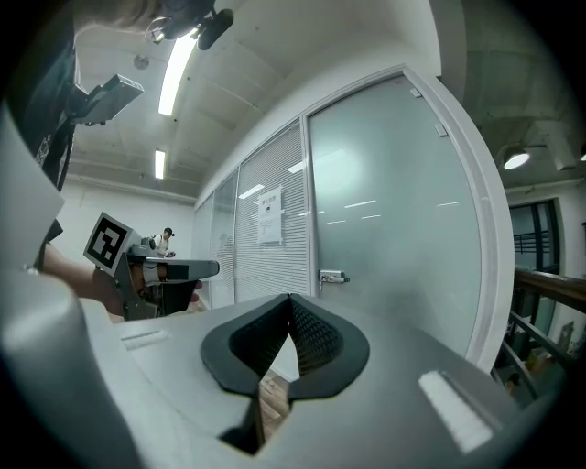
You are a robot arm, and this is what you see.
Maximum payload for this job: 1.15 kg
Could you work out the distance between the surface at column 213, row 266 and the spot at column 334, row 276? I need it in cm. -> 66.7cm.
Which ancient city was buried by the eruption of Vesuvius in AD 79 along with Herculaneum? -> Pompeii
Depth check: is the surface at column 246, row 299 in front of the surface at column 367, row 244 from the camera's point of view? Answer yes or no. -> No.
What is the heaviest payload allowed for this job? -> 1.15 kg
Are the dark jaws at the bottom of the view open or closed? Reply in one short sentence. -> The tips of the dark jaws are together, so the gripper looks closed.
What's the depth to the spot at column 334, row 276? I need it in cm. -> 72.0cm.
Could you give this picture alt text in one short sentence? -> A fisheye view over a gripper's dark jaws towards a frosted glass door in a white-walled office.
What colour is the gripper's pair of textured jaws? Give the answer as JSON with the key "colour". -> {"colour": "black"}
